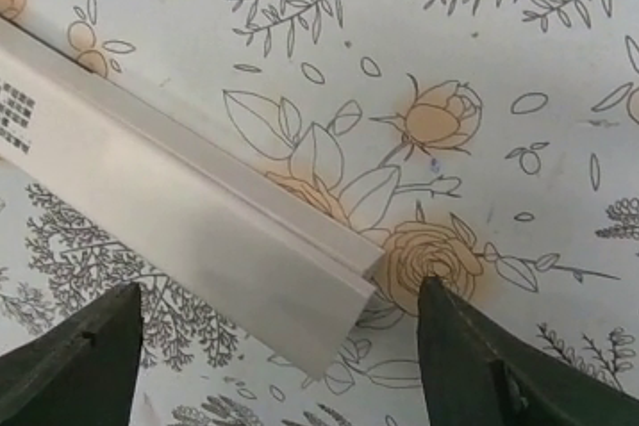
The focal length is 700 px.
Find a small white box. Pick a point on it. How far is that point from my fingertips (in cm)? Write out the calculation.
Where the fingertips would meet: pixel (279, 303), depth: about 14.9 cm
Small white box: pixel (263, 257), depth: about 16.9 cm
Forward = object depth - fingertip depth = 16.9 - 14.9 = 2.0 cm
Right of the fingertips: about -0.4 cm
Down from the fingertips: about -0.8 cm
Straight-line distance = sqrt(forward^2 + right^2 + down^2) = sqrt(2.0^2 + (-0.4)^2 + (-0.8)^2) = 2.2 cm
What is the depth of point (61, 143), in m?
0.187
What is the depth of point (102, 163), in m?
0.183
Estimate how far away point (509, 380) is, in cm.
9.4
